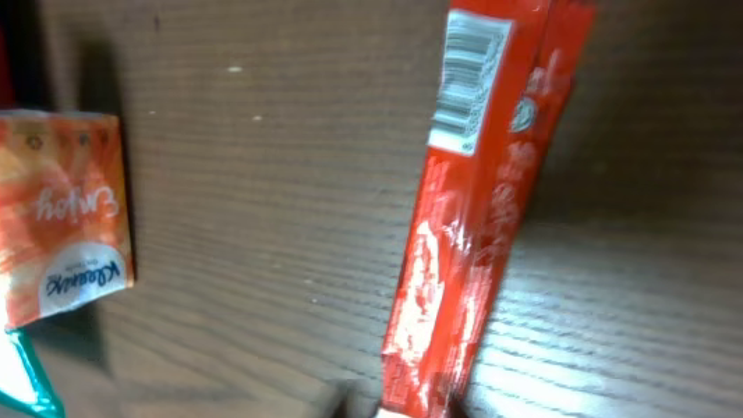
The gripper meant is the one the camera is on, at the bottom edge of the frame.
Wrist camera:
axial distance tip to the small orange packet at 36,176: 8 cm
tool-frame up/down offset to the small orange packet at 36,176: Up by 3 cm
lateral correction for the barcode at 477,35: Right
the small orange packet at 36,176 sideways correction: Left by 12 cm
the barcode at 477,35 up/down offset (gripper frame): Up by 7 cm
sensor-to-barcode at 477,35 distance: 10 cm
